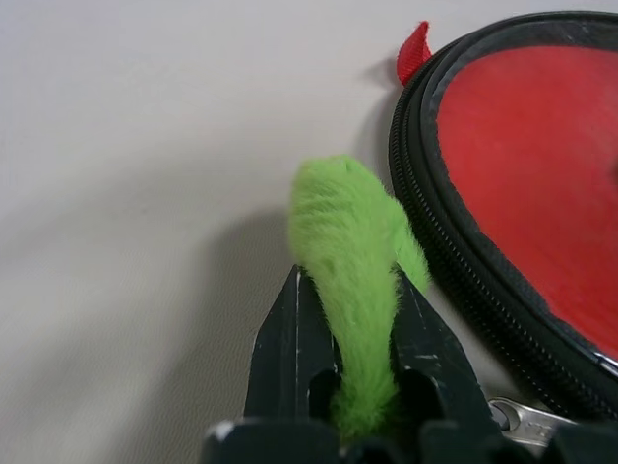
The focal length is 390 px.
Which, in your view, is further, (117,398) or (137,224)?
(137,224)

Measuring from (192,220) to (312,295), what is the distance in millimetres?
74

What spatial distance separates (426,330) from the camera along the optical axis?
0.214 feet

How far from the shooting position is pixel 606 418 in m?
0.089

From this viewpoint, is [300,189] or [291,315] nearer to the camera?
[291,315]

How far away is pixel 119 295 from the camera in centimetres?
11.5

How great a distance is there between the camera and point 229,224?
5.09 inches

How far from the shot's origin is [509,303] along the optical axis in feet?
0.334

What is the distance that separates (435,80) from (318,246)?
110mm

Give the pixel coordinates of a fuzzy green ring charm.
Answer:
[351, 232]

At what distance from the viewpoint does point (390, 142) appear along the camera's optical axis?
150 mm

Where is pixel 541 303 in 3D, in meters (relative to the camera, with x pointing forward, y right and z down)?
(0.101, 0.061, 0.019)

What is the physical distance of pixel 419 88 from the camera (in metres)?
0.155

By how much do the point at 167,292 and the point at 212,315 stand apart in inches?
0.63

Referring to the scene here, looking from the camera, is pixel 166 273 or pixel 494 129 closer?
pixel 166 273

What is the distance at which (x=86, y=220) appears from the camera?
5.09 inches

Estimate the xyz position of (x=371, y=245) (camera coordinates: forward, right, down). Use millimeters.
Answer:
(74, 12, 3)

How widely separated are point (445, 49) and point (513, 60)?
1.19 inches
